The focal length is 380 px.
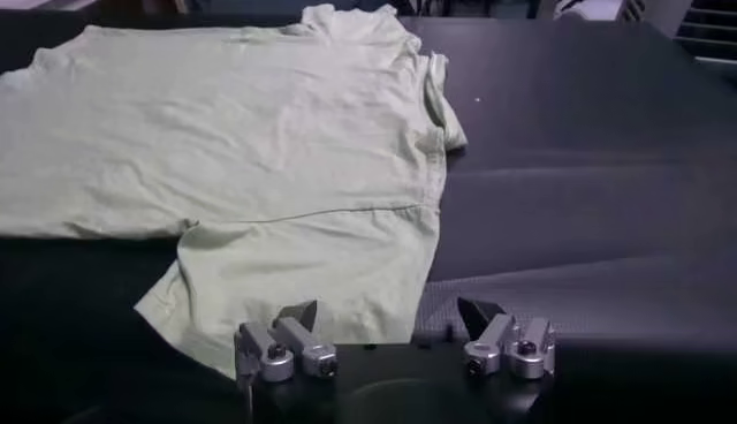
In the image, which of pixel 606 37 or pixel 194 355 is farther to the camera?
pixel 606 37

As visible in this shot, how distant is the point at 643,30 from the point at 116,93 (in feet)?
2.415

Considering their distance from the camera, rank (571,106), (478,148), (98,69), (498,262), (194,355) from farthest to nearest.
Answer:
(98,69) → (571,106) → (478,148) → (498,262) → (194,355)

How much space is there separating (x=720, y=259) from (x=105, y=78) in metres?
0.663

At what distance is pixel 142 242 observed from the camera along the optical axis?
28.3 centimetres

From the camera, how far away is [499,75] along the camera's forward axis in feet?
1.545

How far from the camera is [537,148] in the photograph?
0.365 m

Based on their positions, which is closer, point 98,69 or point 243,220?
point 243,220

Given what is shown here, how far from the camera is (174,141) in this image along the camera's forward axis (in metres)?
0.377

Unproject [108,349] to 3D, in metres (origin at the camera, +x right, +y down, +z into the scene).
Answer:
(-0.160, 0.080, 0.230)

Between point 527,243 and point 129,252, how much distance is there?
29.6cm

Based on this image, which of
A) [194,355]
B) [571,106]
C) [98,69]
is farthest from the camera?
[98,69]

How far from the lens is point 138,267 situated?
268 millimetres

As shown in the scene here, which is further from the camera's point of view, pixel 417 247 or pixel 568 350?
pixel 417 247

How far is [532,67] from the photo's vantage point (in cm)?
48.4

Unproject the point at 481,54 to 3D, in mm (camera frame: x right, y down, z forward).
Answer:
(152, -223, 514)

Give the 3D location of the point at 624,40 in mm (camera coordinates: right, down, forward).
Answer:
(366, -255, 540)

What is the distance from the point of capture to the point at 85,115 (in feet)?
1.364

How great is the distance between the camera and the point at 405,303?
247 mm

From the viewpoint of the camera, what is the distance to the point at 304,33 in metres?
0.573

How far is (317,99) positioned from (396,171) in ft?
0.513

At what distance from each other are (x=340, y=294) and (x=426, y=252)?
0.070m

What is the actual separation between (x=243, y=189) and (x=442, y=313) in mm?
194
